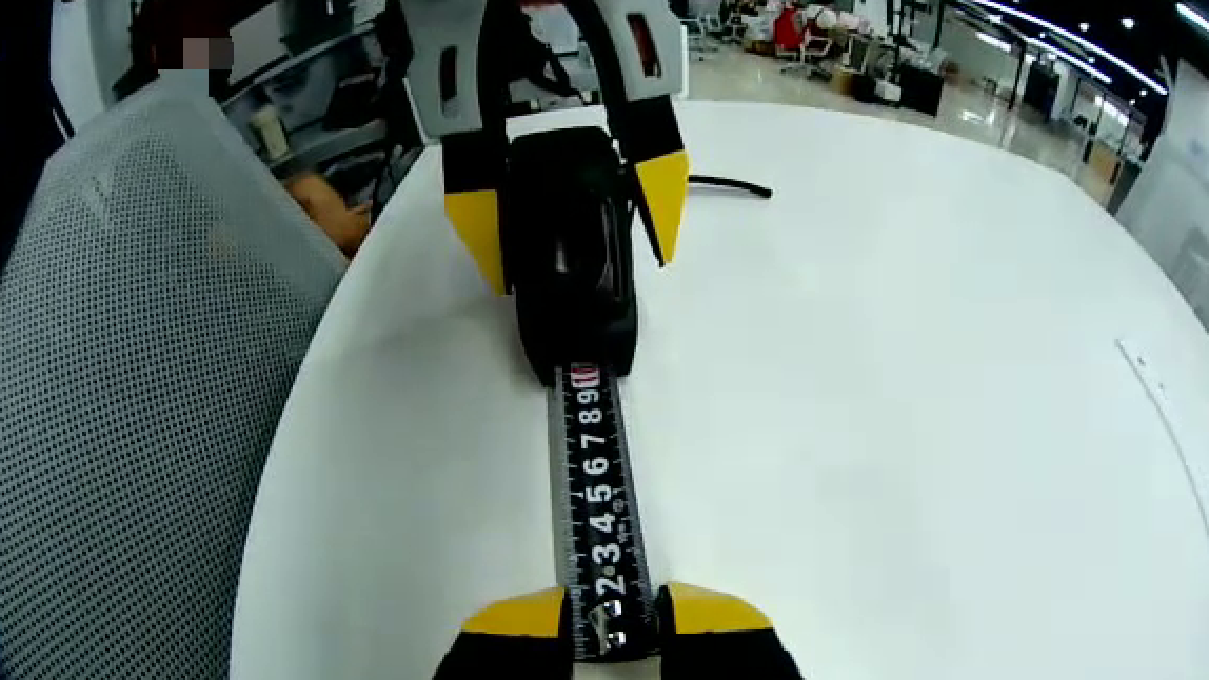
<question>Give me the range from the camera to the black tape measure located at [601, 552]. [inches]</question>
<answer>Looks like 4.9 inches.</answer>
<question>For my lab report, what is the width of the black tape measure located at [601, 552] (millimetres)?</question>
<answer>I'd say 25 millimetres.</answer>
